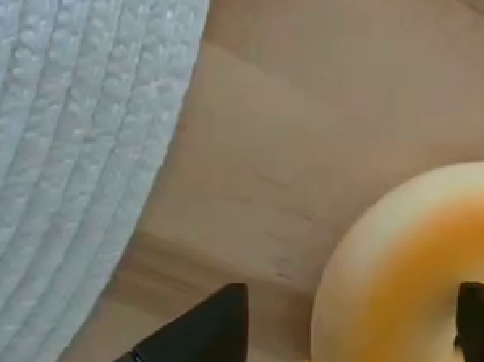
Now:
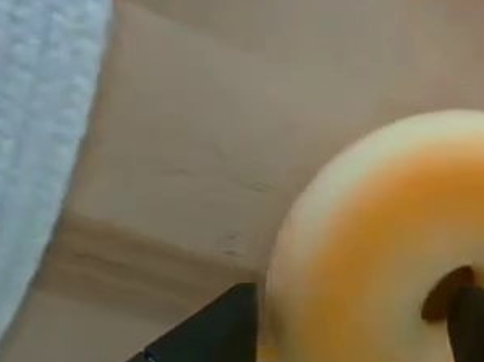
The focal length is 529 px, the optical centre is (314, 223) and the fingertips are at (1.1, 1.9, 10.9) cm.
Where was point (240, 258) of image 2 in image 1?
[291, 282]
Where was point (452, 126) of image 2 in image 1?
out of view
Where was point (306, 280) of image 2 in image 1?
[349, 304]
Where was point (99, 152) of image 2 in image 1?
[173, 181]
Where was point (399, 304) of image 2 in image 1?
[431, 329]
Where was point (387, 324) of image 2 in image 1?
[420, 346]
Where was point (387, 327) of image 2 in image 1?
[420, 349]
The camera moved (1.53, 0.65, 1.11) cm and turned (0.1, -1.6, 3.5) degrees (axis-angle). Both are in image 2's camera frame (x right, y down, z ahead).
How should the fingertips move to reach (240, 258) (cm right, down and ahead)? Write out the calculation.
Same point in image 1: (291, 282)
Lens distortion: small
With the camera's turn undone = (291, 282) rotated by (-0.1, 1.6, -3.5) degrees = (309, 284)
Disparity in x = 309 - 240 = 69 px
Pixels from centre = 309 - 314 = -5 px
Depth = (focal length × move right - pixels from centre × move ahead) / disparity = (529 × 1.53 - (-5) × 1.11) / 69 = (809.37 - (-5.55)) / 69 = 814.92 / 69 = 11.8 cm
Right of the camera = (x - centre x) × depth / focal length = (240 - 314) × 11.8 / 529 = -1.7 cm
Down from the camera = (y - centre y) × depth / focal length = (258 - 223) × 11.8 / 529 = 0.8 cm
From the fingertips = (right, down, depth) - fingertips = (-1.7, 0.8, 11.8) - (1.1, 1.9, 10.9) = (-2.8, -1.1, 0.9) cm
Between the fingers? maybe
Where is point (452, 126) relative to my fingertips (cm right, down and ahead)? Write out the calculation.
Same point in image 1: out of view, so can't triangulate
Estimated depth ≈ 10.9 cm
Right of the camera = (x - centre x) × depth / focal length = (452 - 314) × 10.9 / 529 = 2.8 cm
Down from the camera = (y - centre y) × depth / focal length = (126 - 223) × 10.9 / 529 = -2.0 cm
From the fingertips = (right, down, depth) - fingertips = (2.8, -2.0, 10.9) - (1.1, 1.9, 10.9) = (1.7, -3.9, 0.0) cm
Between the fingers? no
